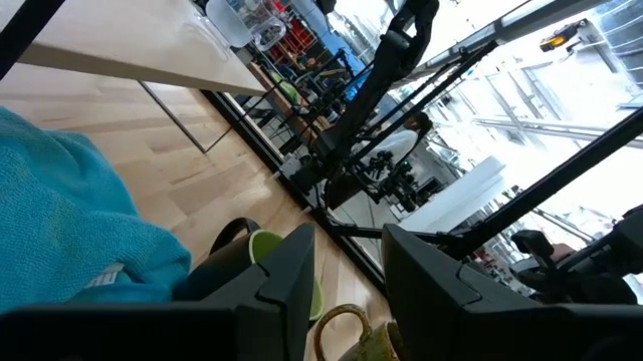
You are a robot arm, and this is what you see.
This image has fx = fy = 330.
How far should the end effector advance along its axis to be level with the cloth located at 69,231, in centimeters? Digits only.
9.5

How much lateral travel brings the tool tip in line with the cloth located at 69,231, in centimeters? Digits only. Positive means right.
-18.1

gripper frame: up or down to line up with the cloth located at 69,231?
down

